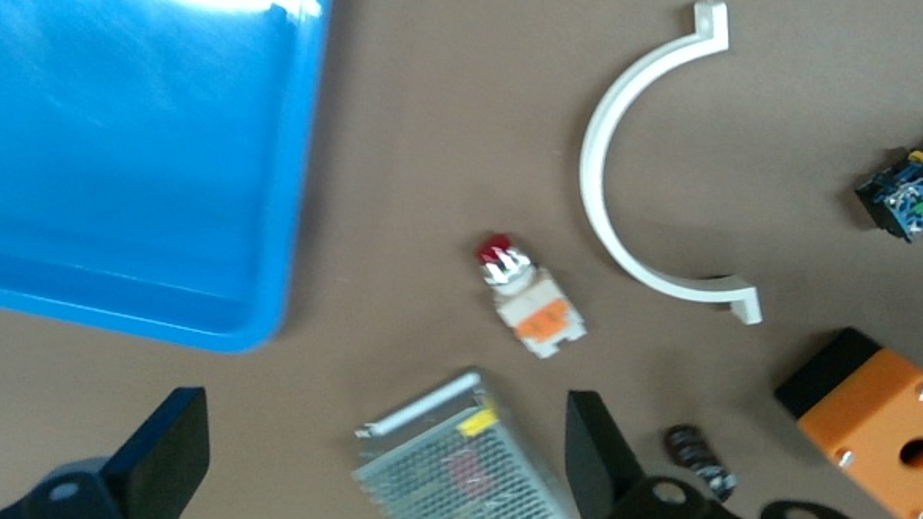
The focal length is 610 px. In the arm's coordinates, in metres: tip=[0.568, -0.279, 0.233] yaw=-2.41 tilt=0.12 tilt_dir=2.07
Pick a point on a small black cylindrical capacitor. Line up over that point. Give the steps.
Small black cylindrical capacitor: at (687, 445)
Spot straight below the gripper: (418, 218)
Gap right in the picture ≈ 0.174 m
Gap up in the picture ≈ -0.154 m
Picture right, in the arm's axes = (cos(yaw), sin(yaw)) = (cos(-2.41), sin(-2.41)) = (-0.744, -0.668)
Picture up, in the arm's axes = (-sin(yaw), cos(yaw)) = (0.668, -0.744)
Move = gap right · picture right + gap up · picture up = 0.174 · (-0.744, -0.668) + (-0.154) · (0.668, -0.744) = (-0.232, -0.002) m
Goal = tip + move = (0.568, -0.279) + (-0.232, -0.002) = (0.336, -0.281) m
Length of the move = √((-0.232)² + (-0.002)²) = 0.232 m
Lined up to begin with (within 0.02 m)? 0.232 ≥ 0.02, so no
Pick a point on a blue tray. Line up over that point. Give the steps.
Blue tray: at (121, 36)
Spot straight below the gripper: (418, 218)
Gap right in the picture ≈ -0.179 m
Gap up in the picture ≈ 0.118 m
Picture right, in the arm's axes = (cos(yaw), sin(yaw)) = (cos(-2.41), sin(-2.41)) = (-0.744, -0.668)
Picture up, in the arm's axes = (-sin(yaw), cos(yaw)) = (0.668, -0.744)
Move = gap right · picture right + gap up · picture up = -0.179 · (-0.744, -0.668) + 0.118 · (0.668, -0.744) = (0.212, 0.032) m
Goal = tip + move = (0.568, -0.279) + (0.212, 0.032) = (0.780, -0.247) m
Length of the move = √(0.212² + 0.032²) = 0.214 m
Lined up to begin with (within 0.02 m)? 0.214 ≥ 0.02, so no
